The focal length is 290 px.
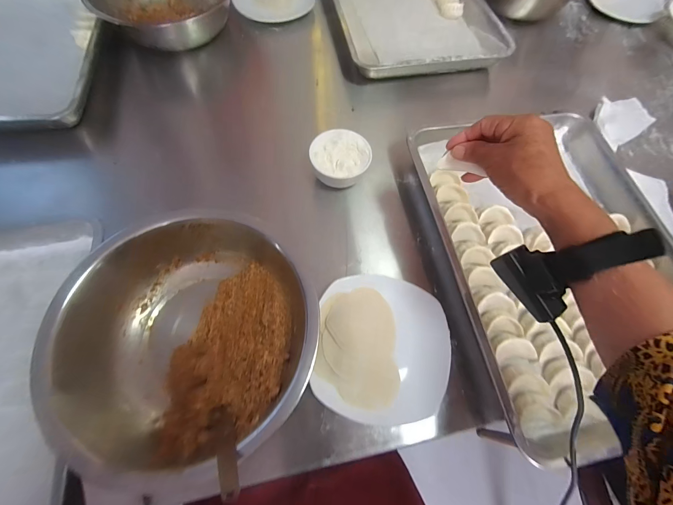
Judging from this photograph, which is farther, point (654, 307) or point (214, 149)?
point (214, 149)

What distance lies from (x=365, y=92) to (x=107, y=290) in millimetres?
609

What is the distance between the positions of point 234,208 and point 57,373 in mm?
810

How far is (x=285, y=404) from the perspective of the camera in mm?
290

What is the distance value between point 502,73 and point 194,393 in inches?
35.45

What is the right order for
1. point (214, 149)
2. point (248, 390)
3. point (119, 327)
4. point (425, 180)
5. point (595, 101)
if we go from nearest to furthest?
point (248, 390), point (119, 327), point (425, 180), point (595, 101), point (214, 149)

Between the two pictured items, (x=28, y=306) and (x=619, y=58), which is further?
(x=619, y=58)

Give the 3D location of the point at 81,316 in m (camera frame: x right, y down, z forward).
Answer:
(-0.293, 0.074, 0.336)

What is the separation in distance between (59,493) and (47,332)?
0.510 feet

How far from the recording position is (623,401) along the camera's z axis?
0.700ft

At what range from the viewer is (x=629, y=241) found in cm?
20.8

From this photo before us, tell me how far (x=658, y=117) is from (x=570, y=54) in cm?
24.1

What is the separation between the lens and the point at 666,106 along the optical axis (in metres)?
0.625

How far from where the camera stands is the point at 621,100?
2.059ft

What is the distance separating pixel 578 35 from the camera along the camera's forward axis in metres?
0.715

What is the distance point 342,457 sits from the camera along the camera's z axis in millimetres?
342

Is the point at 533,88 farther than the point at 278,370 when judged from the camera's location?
Yes

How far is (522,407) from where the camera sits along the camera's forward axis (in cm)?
35.8

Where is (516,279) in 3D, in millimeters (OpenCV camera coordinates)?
(168, 26, 272)

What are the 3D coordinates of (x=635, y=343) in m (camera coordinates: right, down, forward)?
(0.207, 0.063, 0.202)

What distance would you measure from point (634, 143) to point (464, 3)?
1.616 ft

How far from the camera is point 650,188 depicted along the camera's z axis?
20.31 inches

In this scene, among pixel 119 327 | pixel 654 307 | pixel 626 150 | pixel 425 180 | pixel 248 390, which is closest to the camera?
pixel 654 307
